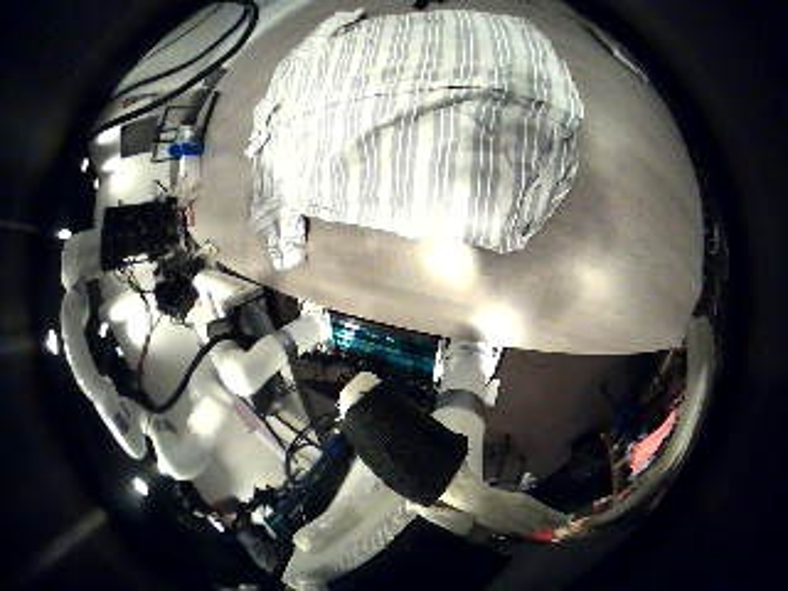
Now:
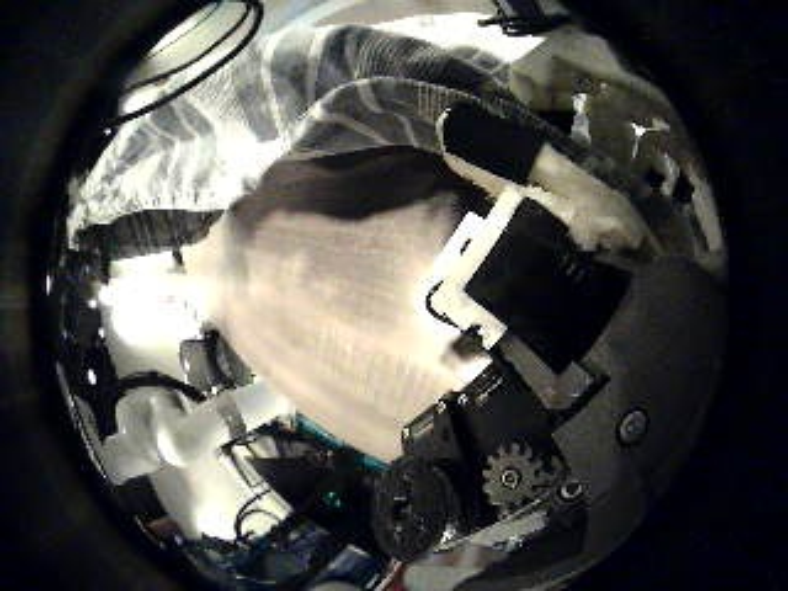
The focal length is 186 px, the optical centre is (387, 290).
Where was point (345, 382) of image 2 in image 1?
[377, 275]
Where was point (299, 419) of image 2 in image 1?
[336, 342]
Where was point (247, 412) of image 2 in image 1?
[298, 338]
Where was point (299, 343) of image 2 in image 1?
[345, 261]
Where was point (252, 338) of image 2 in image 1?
[304, 273]
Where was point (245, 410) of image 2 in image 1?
[296, 336]
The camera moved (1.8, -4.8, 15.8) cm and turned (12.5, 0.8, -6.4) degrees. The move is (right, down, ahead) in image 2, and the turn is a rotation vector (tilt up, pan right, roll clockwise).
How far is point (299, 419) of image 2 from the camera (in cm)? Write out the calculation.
Same point in image 1: (336, 342)
Lens distortion: too large to triangulate
Depth ≈ 36.6 cm
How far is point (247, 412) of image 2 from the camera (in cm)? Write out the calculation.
Same point in image 1: (298, 338)
Lens distortion: too large to triangulate
Depth ≈ 27.9 cm
